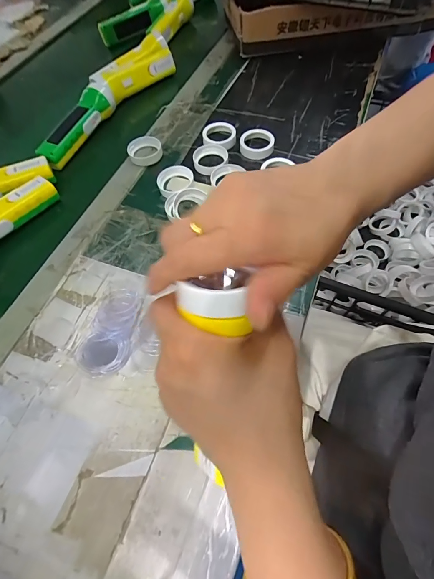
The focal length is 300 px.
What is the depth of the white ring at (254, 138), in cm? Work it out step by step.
Endpoints: (239, 143), (274, 143)
Physical span ≈ 5.6 cm
Span in the image = 274 - 239 = 35 px
Depth = focal length * physical span / span in the image = 300 * 5.6 / 35 = 48.0 cm
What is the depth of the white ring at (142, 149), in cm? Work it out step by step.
Endpoints: (126, 151), (163, 151)
Physical span ≈ 5.9 cm
Span in the image = 163 - 126 = 37 px
Depth = focal length * physical span / span in the image = 300 * 5.9 / 37 = 47.8 cm
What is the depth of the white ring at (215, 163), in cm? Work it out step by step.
Endpoints: (192, 158), (228, 158)
Physical span ≈ 5.6 cm
Span in the image = 228 - 192 = 36 px
Depth = focal length * physical span / span in the image = 300 * 5.6 / 36 = 46.7 cm
